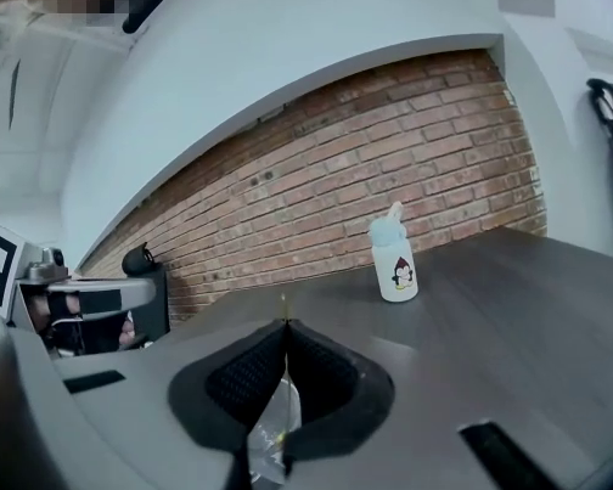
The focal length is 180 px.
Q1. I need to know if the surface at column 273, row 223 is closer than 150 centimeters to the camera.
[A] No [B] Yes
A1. [B] Yes

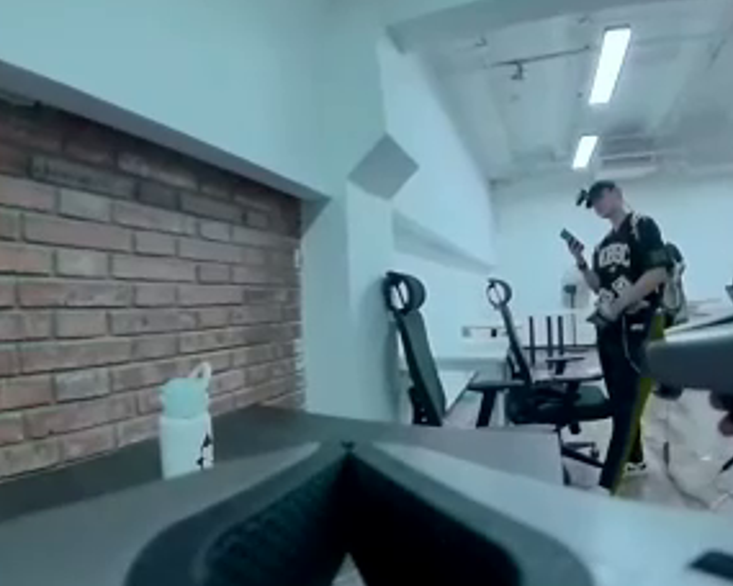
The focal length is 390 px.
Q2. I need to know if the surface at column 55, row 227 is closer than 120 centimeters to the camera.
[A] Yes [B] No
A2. [A] Yes

